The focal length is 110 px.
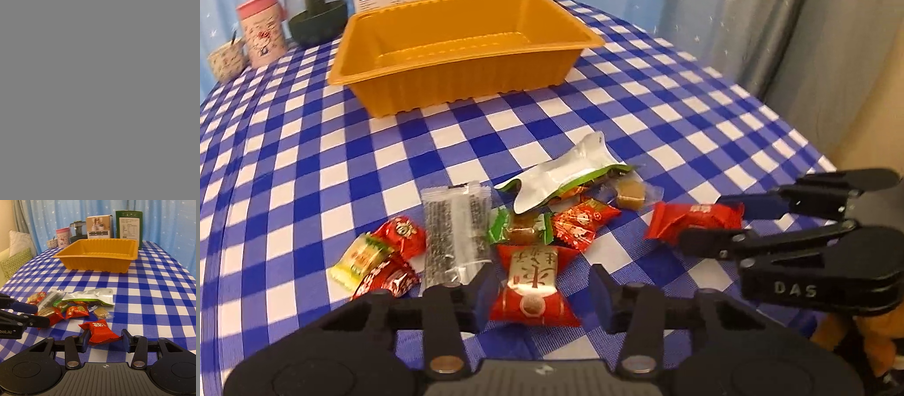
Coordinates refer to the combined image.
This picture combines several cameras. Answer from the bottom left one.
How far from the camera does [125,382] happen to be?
0.04m

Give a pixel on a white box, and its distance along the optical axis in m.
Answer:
(99, 228), 0.539 m

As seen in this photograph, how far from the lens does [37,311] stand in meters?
0.20

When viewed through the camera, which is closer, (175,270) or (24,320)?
(24,320)

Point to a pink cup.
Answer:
(63, 238)

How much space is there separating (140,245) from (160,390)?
1.894ft

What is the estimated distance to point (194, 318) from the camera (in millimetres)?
174

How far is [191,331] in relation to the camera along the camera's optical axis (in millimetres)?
154

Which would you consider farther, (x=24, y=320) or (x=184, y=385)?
(x=24, y=320)

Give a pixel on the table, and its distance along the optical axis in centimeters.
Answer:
(159, 293), 24.9 centimeters

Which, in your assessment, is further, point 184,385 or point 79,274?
point 79,274

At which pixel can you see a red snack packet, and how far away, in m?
(101, 332), 0.127 m

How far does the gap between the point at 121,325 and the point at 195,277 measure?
37.98 inches

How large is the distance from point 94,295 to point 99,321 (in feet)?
0.31

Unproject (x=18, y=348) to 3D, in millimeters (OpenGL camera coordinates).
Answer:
(-166, -99, -170)

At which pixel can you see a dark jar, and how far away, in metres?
[77, 232], 0.636 metres

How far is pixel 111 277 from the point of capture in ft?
1.06

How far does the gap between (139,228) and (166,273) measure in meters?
0.27

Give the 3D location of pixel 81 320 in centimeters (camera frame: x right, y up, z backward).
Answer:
(-3.2, -4.3, -21.6)

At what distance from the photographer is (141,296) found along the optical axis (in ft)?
0.82

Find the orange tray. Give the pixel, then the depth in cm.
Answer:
(98, 266), 34.0 cm

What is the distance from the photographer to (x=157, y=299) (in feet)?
0.77

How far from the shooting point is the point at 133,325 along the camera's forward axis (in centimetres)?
19.1
